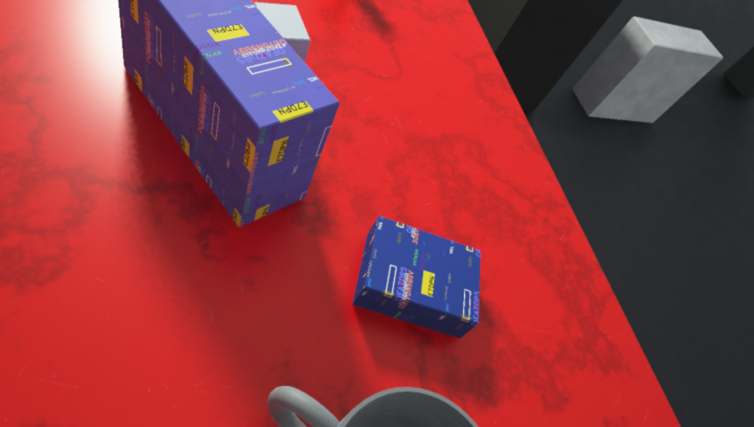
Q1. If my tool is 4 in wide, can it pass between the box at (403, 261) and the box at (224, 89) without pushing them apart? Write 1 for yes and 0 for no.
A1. 0

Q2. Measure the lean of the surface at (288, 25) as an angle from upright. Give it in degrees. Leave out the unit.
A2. 90

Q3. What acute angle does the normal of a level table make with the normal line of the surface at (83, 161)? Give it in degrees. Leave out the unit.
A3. 0

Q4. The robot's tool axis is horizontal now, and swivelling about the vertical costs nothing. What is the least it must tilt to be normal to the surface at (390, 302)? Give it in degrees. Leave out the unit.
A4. 0

